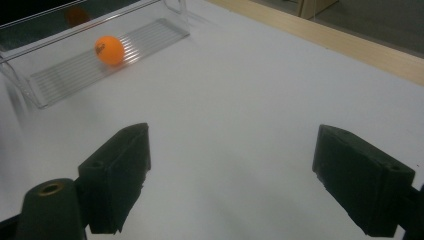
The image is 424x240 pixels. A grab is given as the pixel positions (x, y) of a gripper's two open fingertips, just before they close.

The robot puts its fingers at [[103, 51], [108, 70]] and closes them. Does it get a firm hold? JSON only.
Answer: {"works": true}

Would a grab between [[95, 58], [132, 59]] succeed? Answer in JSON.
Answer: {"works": true}

